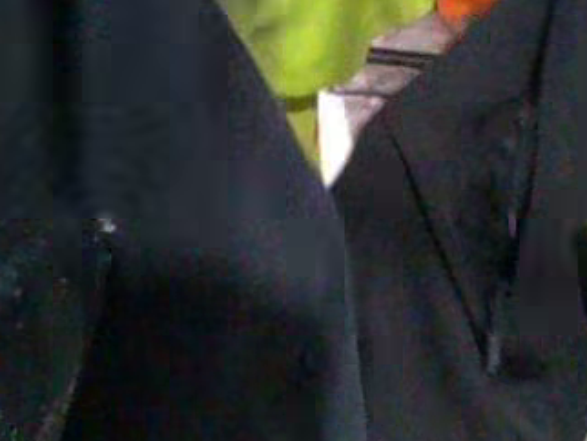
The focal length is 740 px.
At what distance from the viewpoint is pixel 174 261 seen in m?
0.11

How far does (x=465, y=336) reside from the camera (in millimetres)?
272

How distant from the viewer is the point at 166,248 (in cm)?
10.8

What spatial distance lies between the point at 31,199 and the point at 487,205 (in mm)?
192

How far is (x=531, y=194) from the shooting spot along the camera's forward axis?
0.814ft

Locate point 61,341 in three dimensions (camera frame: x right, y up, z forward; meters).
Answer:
(-0.027, -0.014, 0.084)

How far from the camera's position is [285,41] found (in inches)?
19.49

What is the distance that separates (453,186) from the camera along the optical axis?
257mm

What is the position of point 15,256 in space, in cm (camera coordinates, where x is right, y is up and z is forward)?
(-3.0, -0.4, 7.8)

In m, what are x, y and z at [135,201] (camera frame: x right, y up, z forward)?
(-0.022, 0.003, 0.104)

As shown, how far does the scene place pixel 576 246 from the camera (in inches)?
3.99

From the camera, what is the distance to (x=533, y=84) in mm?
242

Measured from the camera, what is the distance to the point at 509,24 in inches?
9.50
